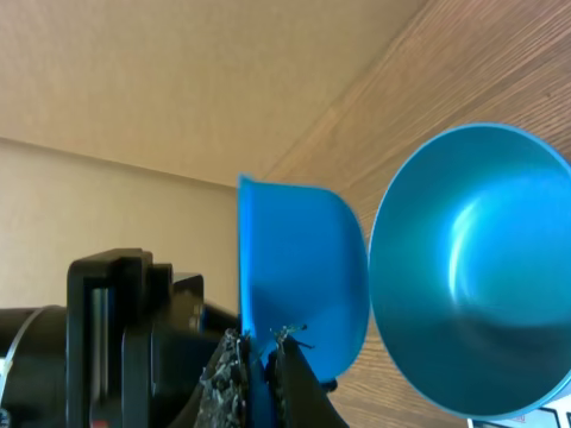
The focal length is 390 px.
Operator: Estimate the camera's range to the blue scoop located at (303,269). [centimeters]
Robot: Roughly 11.6 centimeters from the viewpoint.
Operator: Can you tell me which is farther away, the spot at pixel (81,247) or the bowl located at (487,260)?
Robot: I think the spot at pixel (81,247).
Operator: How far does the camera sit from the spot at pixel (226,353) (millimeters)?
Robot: Looks like 77 millimeters.
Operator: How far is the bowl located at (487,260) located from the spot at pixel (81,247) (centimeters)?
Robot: Looks like 68.1 centimeters.
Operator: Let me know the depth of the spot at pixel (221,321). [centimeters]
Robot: I'd say 17.4 centimeters.
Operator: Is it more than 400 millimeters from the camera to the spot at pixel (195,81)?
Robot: Yes
